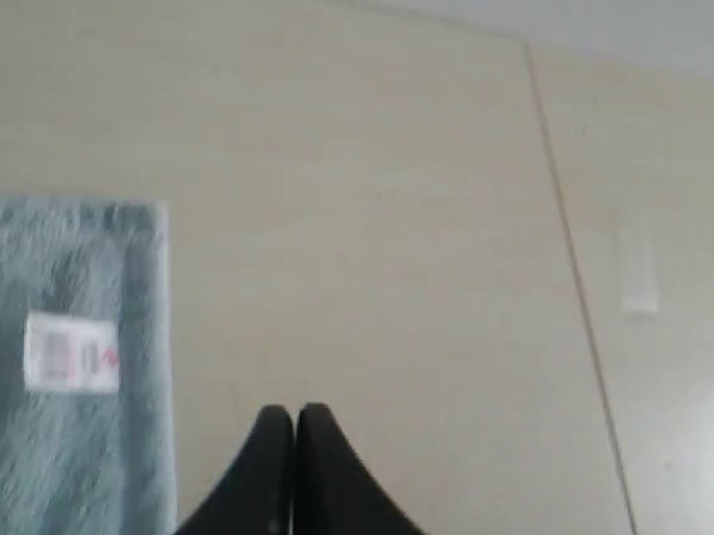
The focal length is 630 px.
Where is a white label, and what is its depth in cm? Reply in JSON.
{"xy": [70, 353], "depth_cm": 27.8}
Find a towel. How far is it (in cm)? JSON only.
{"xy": [34, 494], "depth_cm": 25.6}
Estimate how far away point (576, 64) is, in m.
0.473
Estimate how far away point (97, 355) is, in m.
0.282
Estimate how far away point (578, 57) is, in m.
0.476
